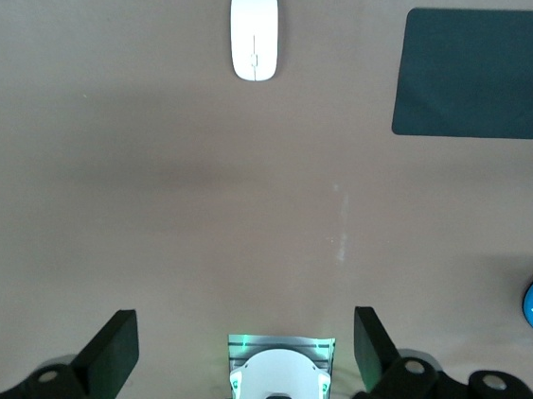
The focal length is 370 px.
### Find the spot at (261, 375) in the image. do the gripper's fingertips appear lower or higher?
higher

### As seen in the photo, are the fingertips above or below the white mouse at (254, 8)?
below

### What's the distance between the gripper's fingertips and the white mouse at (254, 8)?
15.3 in

